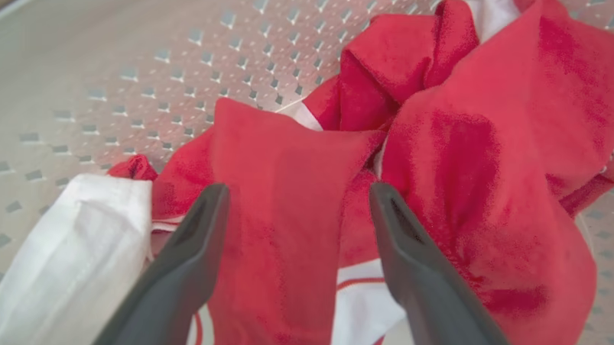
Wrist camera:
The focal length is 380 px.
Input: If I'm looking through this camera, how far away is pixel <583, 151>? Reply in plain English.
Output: From the viewpoint of this photo, pixel <583, 151> is 146 mm away.
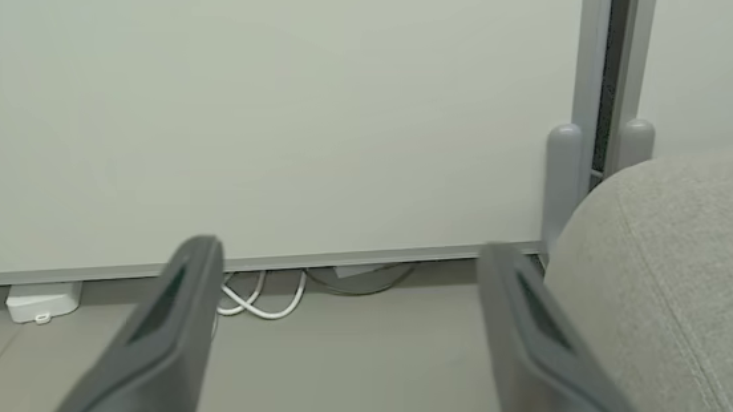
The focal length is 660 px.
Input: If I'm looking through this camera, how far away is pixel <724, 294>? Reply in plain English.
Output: From the viewpoint of this photo, pixel <724, 294> is 325 mm away.
